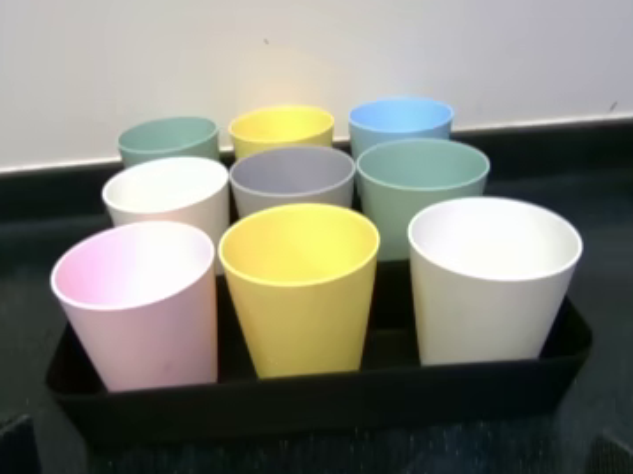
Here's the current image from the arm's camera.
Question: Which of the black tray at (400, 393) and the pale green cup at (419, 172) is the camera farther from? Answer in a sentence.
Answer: As for the black tray at (400, 393) and the pale green cup at (419, 172), the farther away is the pale green cup.

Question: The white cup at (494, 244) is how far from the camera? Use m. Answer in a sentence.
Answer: The depth of the white cup at (494, 244) is 0.283m.

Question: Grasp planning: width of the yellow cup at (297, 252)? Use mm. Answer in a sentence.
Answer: Edge to edge, the yellow cup at (297, 252) spans 63mm.

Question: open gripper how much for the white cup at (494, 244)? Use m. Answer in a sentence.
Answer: The white cup at (494, 244) is approximately 0.065m in width.

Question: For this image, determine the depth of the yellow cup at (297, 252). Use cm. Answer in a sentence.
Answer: In camera coordinates, the yellow cup at (297, 252) has a depth of 29.7cm.

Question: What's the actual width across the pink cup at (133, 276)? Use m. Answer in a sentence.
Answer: The pink cup at (133, 276) measures 0.067m across.

